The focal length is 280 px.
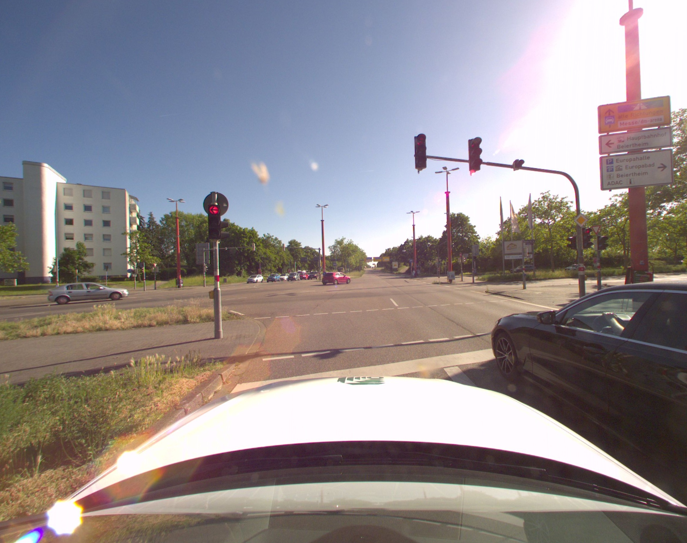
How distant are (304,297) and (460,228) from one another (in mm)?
55821

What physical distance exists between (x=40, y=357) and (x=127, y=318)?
3.81m

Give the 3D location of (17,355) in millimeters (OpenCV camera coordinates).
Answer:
(-6743, 1721, 6241)

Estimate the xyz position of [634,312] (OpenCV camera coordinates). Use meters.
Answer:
(2.32, 0.32, 2.14)

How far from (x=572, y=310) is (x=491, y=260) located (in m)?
69.7

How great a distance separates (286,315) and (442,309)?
19.6 ft

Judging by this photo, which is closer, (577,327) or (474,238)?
(577,327)

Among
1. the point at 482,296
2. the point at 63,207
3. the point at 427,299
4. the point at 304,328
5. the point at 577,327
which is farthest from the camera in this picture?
the point at 63,207

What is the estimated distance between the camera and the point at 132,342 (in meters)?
6.97

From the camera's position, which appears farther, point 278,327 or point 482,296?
point 482,296

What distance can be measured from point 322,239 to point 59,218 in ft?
162

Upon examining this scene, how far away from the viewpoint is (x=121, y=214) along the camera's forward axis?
58918mm

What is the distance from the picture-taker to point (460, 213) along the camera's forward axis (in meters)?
65.0

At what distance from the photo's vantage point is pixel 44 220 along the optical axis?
5081 cm

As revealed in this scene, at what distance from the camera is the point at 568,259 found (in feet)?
222

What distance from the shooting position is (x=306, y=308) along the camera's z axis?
1213cm

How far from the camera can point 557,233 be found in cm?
3642

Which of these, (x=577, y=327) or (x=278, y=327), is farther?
(x=278, y=327)

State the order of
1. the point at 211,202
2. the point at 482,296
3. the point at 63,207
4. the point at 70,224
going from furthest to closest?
1. the point at 70,224
2. the point at 63,207
3. the point at 482,296
4. the point at 211,202

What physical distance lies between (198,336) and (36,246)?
64559 mm

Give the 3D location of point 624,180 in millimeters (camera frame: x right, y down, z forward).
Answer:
(9503, -3029, 9072)

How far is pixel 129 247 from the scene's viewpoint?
166 ft

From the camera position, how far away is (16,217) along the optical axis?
171 ft
